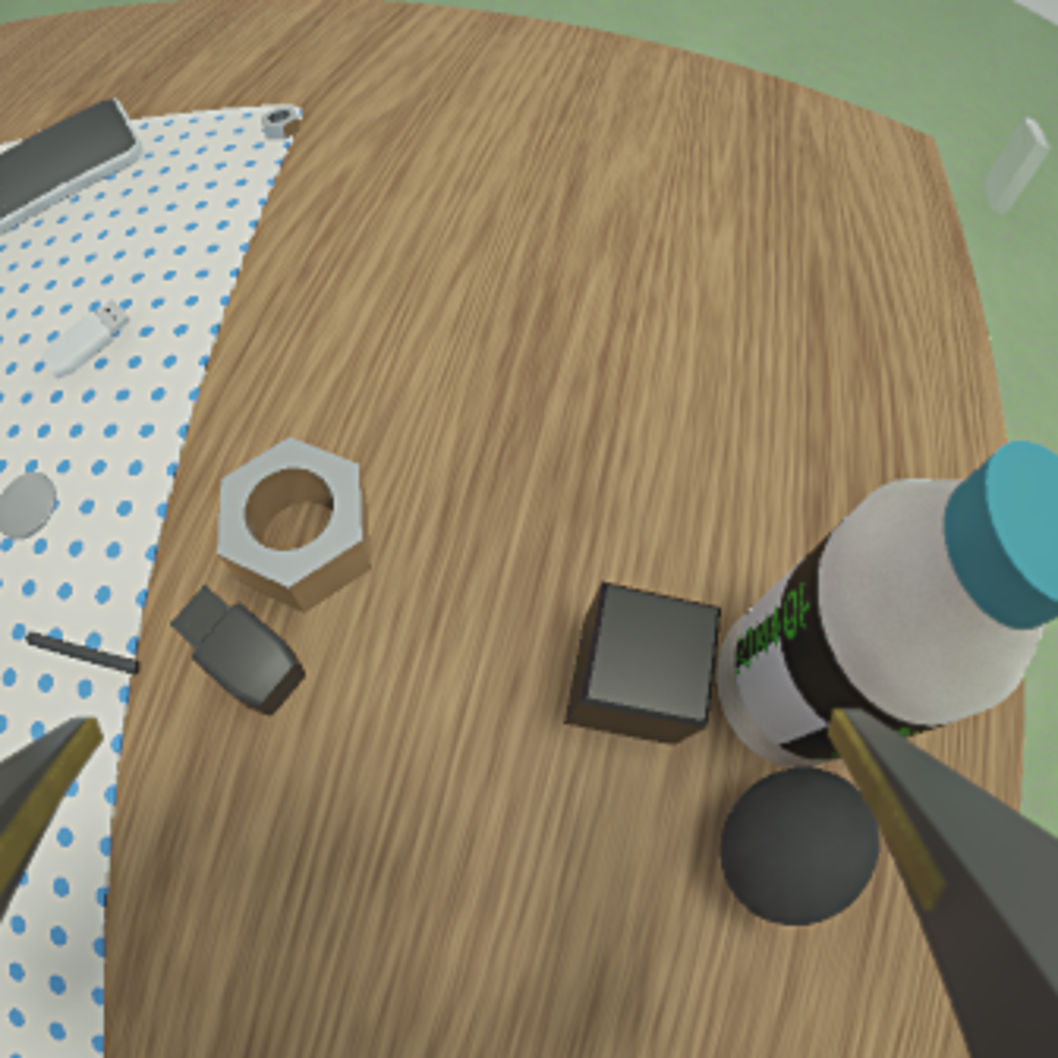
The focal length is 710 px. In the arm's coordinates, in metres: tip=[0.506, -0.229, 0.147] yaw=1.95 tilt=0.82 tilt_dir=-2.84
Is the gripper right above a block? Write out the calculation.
Block: at (643, 665)
Spot straight below the gripper: (456, 793)
Offset right in the image ≈ 0.043 m
Offset up in the image ≈ 0.026 m
Image right, in the arm's axes = (cos(yaw), sin(yaw)) = (cos(1.95), sin(1.95)) = (-0.370, 0.929)
Image up, in the arm's axes = (-sin(yaw), cos(yaw)) = (-0.929, -0.370)
Move = offset right · image right + offset up · image up = 0.043 · (-0.370, 0.929) + 0.026 · (-0.929, -0.370) = (-0.040, 0.030) m
New position = tip + move = (0.506, -0.229) + (-0.040, 0.030) = (0.466, -0.199) m
Length of the move = √((-0.040)² + 0.030²) = 0.050 m
Lined up (within 0.02 m)? 0.050 ≥ 0.02, so no
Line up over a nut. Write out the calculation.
Nut: at (278, 492)
Spot straight below the gripper: (456, 793)
Offset right in the image ≈ -0.051 m
Offset up in the image ≈ 0.080 m
Image right, in the arm's axes = (cos(yaw), sin(yaw)) = (cos(1.95), sin(1.95)) = (-0.370, 0.929)
Image up, in the arm's axes = (-sin(yaw), cos(yaw)) = (-0.929, -0.370)
Move = offset right · image right + offset up · image up = -0.051 · (-0.370, 0.929) + 0.080 · (-0.929, -0.370) = (-0.055, -0.077) m
New position = tip + move = (0.506, -0.229) + (-0.055, -0.077) = (0.451, -0.306) m
Length of the move = √((-0.055)² + (-0.077)²) = 0.095 m
Lined up already (within 0.02 m)? 0.095 ≥ 0.02, so no
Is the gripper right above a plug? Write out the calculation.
Plug: at (240, 653)
Spot straight below the gripper: (456, 793)
Offset right in the image ≈ -0.053 m
Offset up in the image ≈ 0.031 m
Image right, in the arm's axes = (cos(yaw), sin(yaw)) = (cos(1.95), sin(1.95)) = (-0.370, 0.929)
Image up, in the arm's axes = (-sin(yaw), cos(yaw)) = (-0.929, -0.370)
Move = offset right · image right + offset up · image up = -0.053 · (-0.370, 0.929) + 0.031 · (-0.929, -0.370) = (-0.009, -0.061) m
New position = tip + move = (0.506, -0.229) + (-0.009, -0.061) = (0.497, -0.290) m
Length of the move = √((-0.009)² + (-0.061)²) = 0.062 m
Lined up (within 0.02 m)? 0.062 ≥ 0.02, so no
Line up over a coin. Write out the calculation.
Coin: at (26, 505)
Spot straight below the gripper: (456, 793)
Offset right in the image ≈ -0.141 m
Offset up in the image ≈ 0.080 m
Image right, in the arm's axes = (cos(yaw), sin(yaw)) = (cos(1.95), sin(1.95)) = (-0.370, 0.929)
Image up, in the arm's axes = (-sin(yaw), cos(yaw)) = (-0.929, -0.370)
Move = offset right · image right + offset up · image up = -0.141 · (-0.370, 0.929) + 0.080 · (-0.929, -0.370) = (-0.022, -0.161) m
New position = tip + move = (0.506, -0.229) + (-0.022, -0.161) = (0.484, -0.390) m
Length of the move = √((-0.022)² + (-0.161)²) = 0.162 m
Lined up already (within 0.02 m)? 0.162 ≥ 0.02, so no
